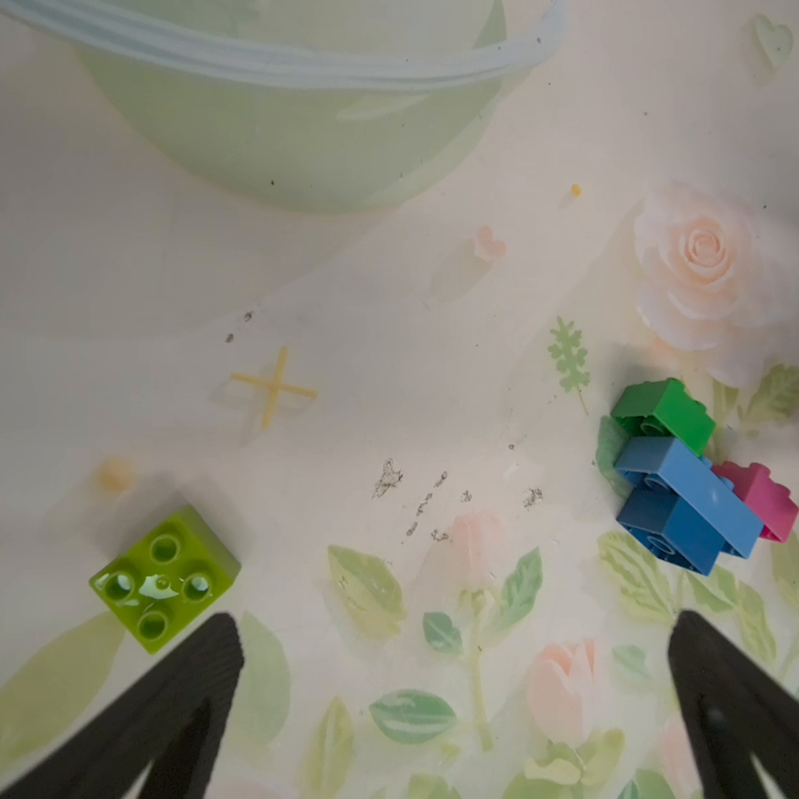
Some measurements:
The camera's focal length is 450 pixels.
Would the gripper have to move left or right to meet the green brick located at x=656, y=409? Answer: right
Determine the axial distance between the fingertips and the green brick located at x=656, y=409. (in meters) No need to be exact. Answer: 0.12 meters
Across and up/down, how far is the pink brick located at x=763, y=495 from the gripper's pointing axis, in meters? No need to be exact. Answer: right by 0.15 meters, then down by 0.06 meters
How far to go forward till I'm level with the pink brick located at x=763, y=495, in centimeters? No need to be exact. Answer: 11 centimeters
